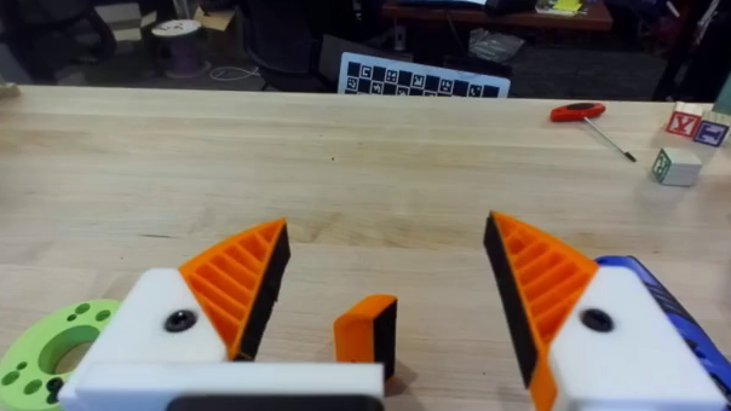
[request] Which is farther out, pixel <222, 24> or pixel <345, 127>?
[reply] pixel <222, 24>
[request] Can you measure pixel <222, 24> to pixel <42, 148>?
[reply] roughly 269.2 centimetres
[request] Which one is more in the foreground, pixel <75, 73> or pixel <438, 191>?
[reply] pixel <438, 191>
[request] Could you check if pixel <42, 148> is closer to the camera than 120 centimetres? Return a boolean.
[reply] true
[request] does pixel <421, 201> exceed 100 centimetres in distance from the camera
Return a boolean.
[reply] false
